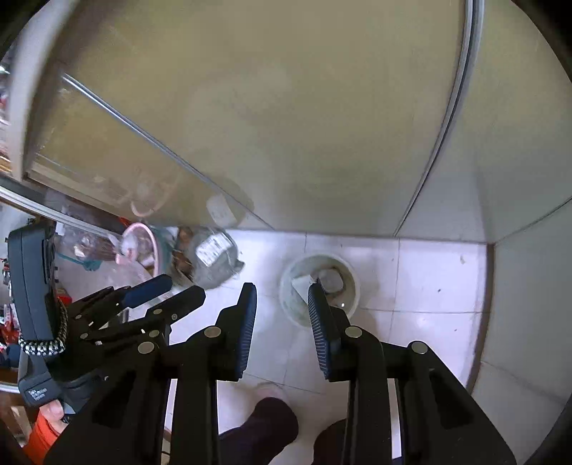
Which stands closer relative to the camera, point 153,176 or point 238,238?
point 153,176

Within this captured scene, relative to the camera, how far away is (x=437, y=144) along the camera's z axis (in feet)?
0.52

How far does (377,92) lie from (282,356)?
26.31 inches

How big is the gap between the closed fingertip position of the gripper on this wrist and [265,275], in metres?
0.56

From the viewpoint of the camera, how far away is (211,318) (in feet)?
2.34

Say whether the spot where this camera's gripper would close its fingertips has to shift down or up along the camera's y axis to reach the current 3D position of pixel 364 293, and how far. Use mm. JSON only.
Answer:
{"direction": "down", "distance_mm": 118}

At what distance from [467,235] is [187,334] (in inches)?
37.58

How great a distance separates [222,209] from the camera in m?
0.51

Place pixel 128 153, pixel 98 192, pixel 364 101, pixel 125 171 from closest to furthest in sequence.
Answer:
pixel 364 101
pixel 128 153
pixel 125 171
pixel 98 192

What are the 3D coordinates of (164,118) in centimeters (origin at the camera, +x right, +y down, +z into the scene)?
(-11.9, -12.2, 18.1)

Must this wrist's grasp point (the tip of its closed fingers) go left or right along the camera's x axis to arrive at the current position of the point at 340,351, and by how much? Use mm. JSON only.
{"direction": "right", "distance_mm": 21}

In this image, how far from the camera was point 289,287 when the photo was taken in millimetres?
528

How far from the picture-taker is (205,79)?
13.3cm

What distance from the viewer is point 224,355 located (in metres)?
0.07

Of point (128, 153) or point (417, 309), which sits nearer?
point (128, 153)

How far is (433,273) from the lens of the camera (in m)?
0.50

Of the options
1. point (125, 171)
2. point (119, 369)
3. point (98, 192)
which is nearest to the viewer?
point (119, 369)

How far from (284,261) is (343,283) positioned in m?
0.20

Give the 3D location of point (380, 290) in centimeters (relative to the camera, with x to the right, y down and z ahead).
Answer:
(27.5, 14.8, 54.6)

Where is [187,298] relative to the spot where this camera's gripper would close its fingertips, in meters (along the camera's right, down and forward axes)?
(-0.071, 0.009, 0.021)

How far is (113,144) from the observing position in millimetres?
225

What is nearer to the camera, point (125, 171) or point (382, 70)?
point (382, 70)

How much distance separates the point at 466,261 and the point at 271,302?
0.61m

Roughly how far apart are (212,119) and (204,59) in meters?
0.07

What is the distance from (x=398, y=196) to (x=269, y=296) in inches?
19.20

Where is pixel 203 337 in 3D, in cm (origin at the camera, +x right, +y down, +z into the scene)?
(-2.9, 3.8, 7.3)

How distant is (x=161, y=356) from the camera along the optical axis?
0.210 ft
